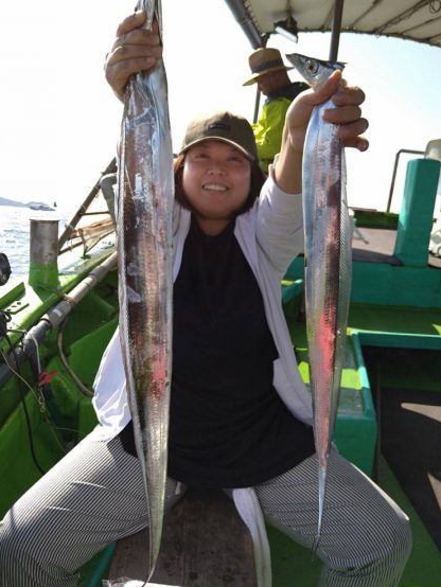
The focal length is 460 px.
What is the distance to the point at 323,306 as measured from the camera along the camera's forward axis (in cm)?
131

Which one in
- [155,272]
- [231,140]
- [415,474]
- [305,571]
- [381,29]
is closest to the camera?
[155,272]

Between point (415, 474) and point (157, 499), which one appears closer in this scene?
point (157, 499)

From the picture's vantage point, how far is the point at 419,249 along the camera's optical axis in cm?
500

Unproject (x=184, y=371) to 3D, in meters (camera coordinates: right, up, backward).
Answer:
(-0.15, -0.33, -1.93)

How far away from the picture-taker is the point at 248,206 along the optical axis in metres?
2.11

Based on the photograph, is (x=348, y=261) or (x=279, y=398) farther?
(x=279, y=398)

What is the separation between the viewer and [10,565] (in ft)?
5.42

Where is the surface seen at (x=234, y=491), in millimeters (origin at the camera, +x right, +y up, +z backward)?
(60, -823, -1929)

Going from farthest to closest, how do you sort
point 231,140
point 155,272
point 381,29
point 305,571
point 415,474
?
point 381,29 → point 415,474 → point 305,571 → point 231,140 → point 155,272

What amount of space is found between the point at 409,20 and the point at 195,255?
6.43 meters

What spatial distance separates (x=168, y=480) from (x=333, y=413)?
92 cm

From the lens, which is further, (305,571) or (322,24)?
(322,24)

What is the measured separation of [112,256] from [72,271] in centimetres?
84

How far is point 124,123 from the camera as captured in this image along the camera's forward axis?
3.56 ft

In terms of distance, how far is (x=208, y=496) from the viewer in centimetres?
212

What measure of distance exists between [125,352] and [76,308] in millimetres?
3162

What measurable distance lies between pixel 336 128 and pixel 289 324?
339cm

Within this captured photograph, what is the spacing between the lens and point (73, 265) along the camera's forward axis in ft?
14.0

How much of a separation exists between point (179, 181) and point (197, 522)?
1.50 meters

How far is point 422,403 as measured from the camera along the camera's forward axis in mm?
4485

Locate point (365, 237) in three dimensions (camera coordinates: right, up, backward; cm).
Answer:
(223, 86, -706)

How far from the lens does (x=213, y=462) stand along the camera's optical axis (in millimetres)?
1918
